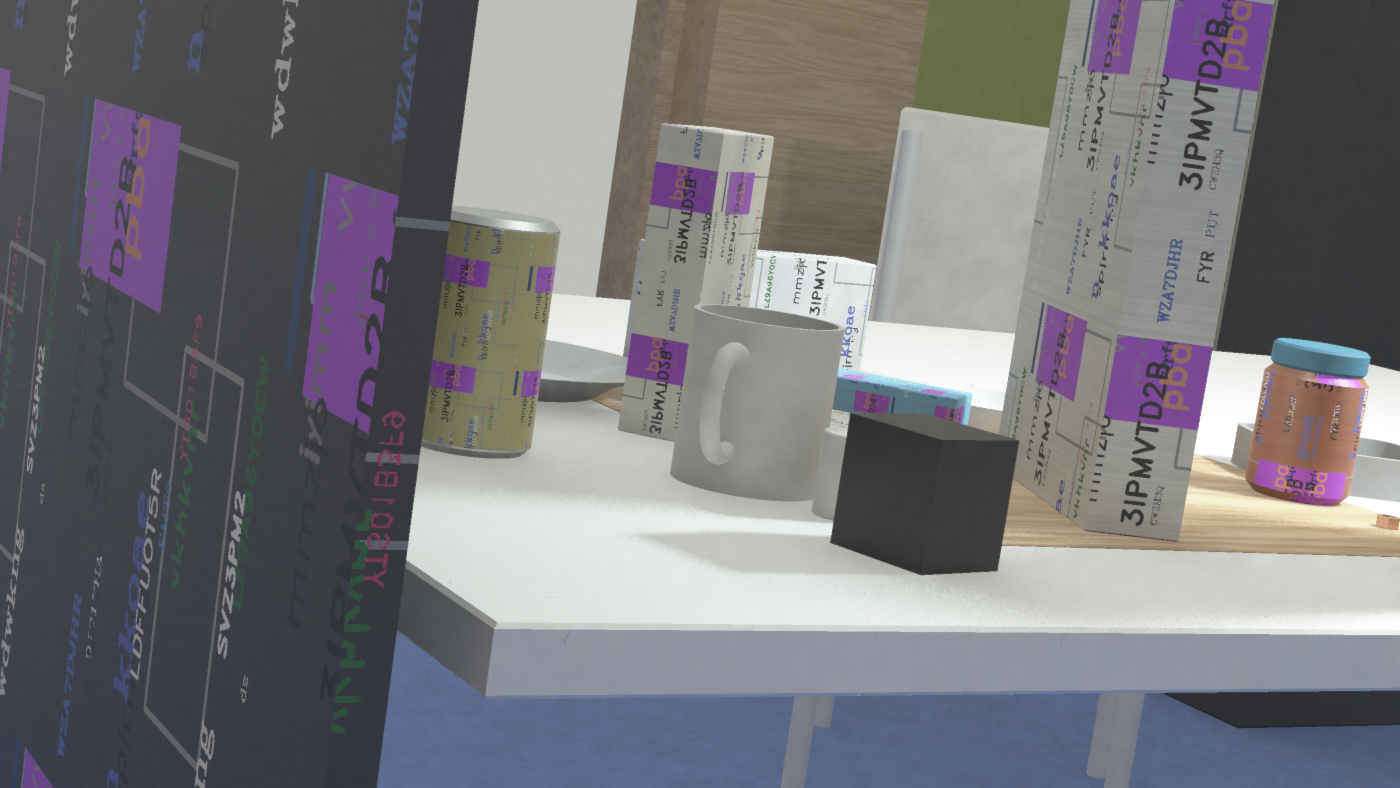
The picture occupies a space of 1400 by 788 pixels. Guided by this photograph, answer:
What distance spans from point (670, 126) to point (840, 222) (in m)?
2.334

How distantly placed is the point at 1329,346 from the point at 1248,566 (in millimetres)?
304

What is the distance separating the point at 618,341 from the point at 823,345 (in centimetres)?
57.9

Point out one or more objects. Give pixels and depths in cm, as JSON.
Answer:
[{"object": "mug", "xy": [755, 402], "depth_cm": 116.7}, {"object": "jar", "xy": [1308, 422], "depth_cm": 141.7}]

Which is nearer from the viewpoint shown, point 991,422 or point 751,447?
point 751,447

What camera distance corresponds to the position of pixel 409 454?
2.657 feet

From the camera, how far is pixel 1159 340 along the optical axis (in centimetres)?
120.9

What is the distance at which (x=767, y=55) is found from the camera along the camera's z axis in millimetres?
3497

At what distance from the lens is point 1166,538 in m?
1.226

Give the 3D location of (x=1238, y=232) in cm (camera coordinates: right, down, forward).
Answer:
(82.6, -24.8, 355.3)

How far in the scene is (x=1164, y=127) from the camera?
119.1cm

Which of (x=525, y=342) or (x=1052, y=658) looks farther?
(x=525, y=342)

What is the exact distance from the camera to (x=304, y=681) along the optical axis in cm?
84.2

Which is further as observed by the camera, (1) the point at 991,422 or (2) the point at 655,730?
(2) the point at 655,730

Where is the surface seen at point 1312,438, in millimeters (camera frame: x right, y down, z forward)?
(375, 27, 1417)

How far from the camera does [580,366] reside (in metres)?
1.491

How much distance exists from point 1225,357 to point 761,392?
1270mm

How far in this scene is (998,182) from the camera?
306.2 cm
